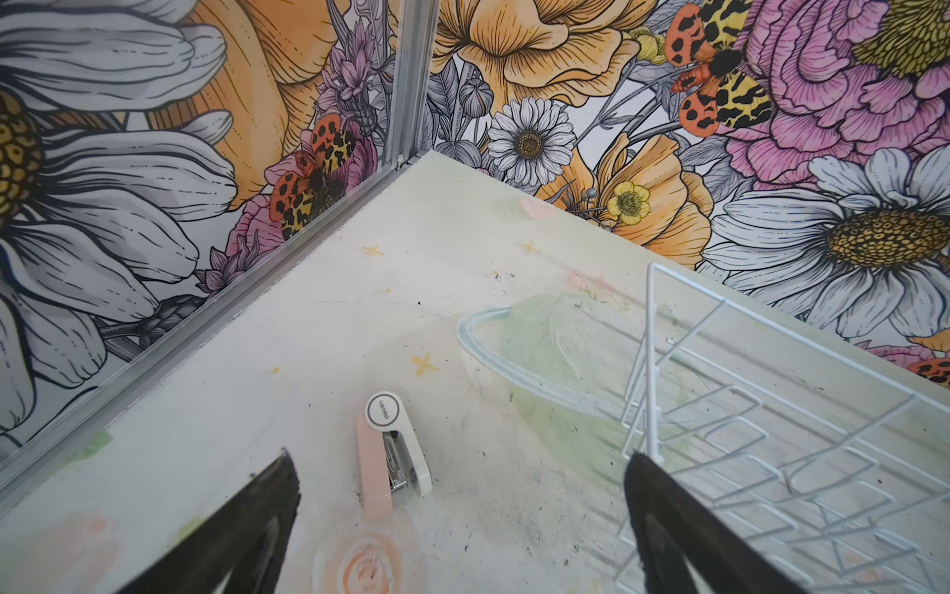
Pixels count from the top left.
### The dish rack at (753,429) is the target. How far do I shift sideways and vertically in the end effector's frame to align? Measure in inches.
The alignment correction needed for the dish rack at (753,429) in gripper coordinates is 11.4 in to the right and 7.0 in down.

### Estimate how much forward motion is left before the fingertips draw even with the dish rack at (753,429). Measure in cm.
Roughly 16.8 cm ahead of the tips.

